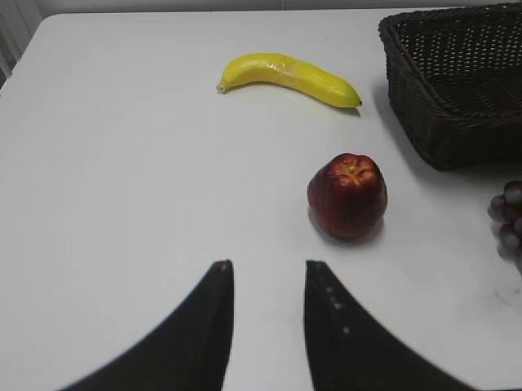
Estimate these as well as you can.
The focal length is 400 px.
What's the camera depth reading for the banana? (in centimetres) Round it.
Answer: 51 cm
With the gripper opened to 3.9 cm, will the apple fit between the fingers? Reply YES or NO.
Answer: NO
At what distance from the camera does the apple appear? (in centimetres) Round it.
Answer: 33 cm
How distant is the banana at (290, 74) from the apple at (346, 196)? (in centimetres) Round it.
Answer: 23 cm
